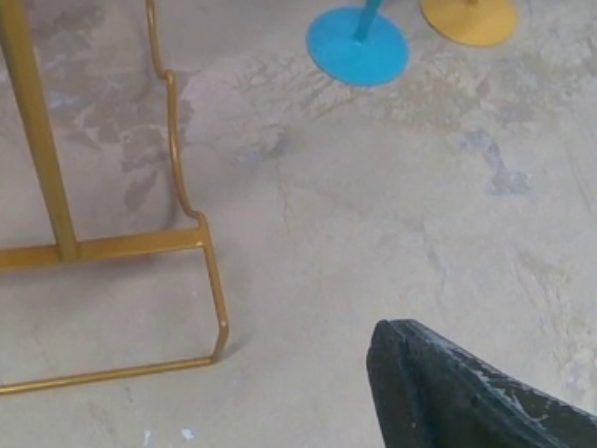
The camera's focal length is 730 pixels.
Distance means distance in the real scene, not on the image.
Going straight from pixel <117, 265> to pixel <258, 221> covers 0.092 metres.
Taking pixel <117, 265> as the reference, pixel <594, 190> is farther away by 0.096 metres.
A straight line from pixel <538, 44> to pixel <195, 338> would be 0.352 metres long.
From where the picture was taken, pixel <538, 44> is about 0.576 metres away.
